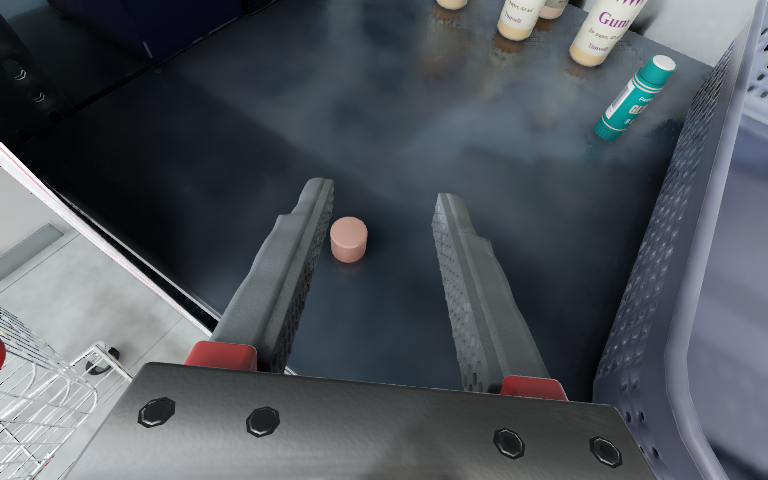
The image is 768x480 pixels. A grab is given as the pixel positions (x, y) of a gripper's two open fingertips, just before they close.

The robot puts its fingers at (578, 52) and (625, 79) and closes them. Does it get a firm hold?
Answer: No

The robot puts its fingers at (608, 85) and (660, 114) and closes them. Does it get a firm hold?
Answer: Yes

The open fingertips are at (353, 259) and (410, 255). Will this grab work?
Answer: No

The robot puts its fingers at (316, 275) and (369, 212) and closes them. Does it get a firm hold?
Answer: Yes

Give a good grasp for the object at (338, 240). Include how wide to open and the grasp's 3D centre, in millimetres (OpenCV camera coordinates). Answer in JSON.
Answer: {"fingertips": [[313, 244], [382, 245]], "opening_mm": 42, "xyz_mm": [-21, 3, 224]}

